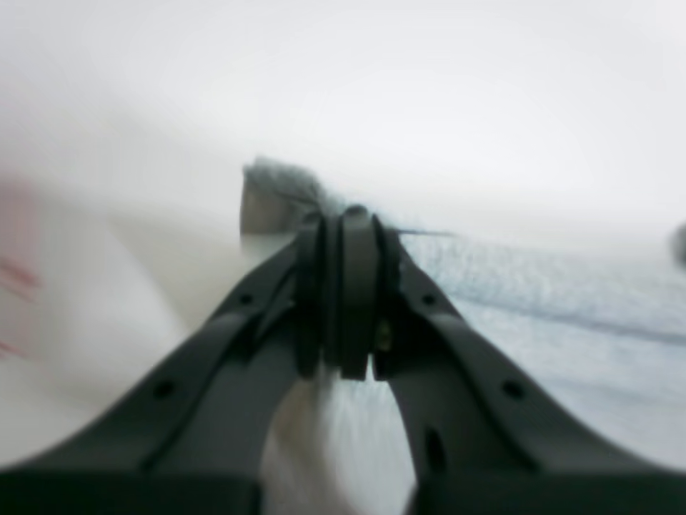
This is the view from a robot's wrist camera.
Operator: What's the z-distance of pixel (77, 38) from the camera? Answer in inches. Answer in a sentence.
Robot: It's roughly 10.2in from the lens.
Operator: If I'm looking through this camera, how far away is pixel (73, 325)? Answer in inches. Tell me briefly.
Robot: Estimated at 8.8in.
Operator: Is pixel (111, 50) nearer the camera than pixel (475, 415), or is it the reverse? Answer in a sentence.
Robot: That would be pixel (475, 415).
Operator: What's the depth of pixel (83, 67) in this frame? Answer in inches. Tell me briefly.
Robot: Roughly 10.1in from the viewpoint.
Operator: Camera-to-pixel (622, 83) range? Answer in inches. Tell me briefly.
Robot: 12.8in.
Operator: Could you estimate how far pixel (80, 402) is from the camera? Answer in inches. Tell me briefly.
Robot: Around 8.4in.
